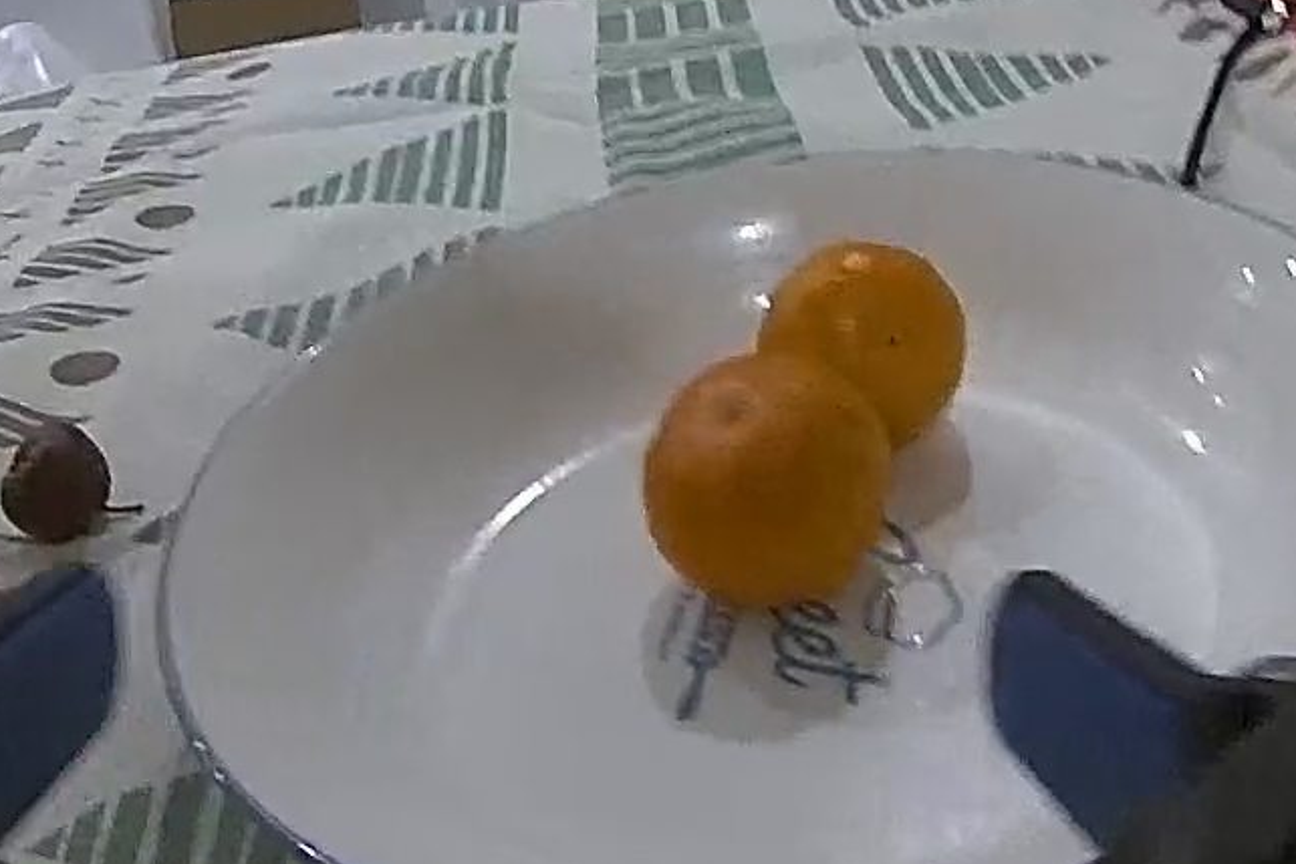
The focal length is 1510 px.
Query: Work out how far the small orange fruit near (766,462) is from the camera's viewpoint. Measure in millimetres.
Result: around 234 mm
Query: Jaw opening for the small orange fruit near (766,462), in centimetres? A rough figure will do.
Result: around 4 cm
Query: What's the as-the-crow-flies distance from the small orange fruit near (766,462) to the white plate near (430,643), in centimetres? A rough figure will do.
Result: around 7 cm
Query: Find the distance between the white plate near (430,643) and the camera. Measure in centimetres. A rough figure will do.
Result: around 25 cm
